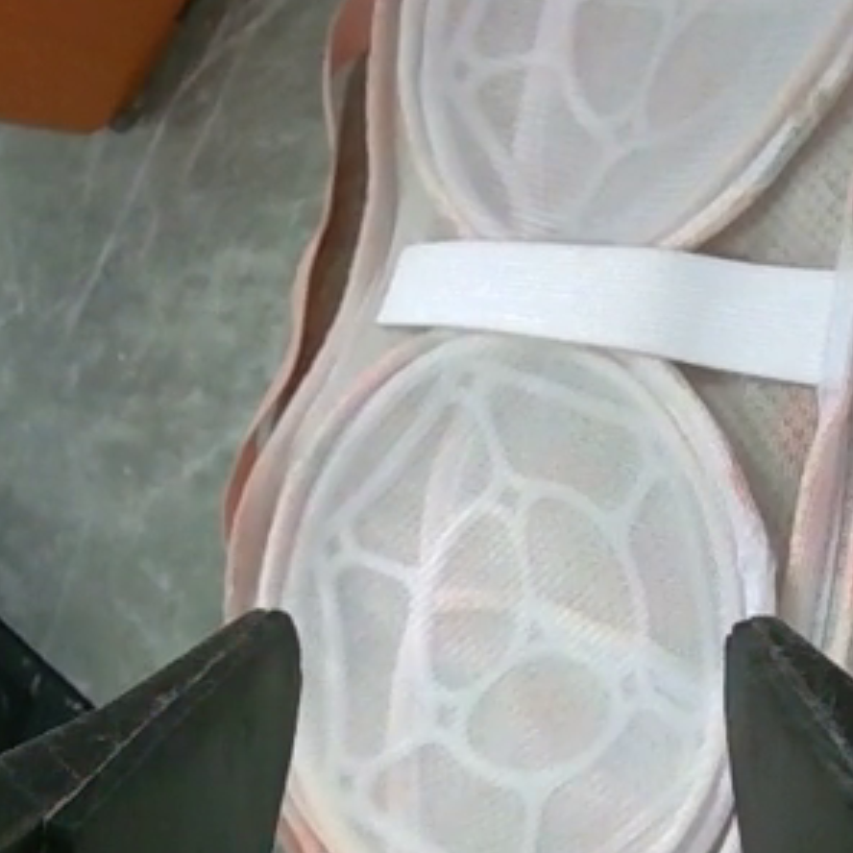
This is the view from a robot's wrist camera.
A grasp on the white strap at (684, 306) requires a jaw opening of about 0.9 inches.
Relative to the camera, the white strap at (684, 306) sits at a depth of 10.2 inches.
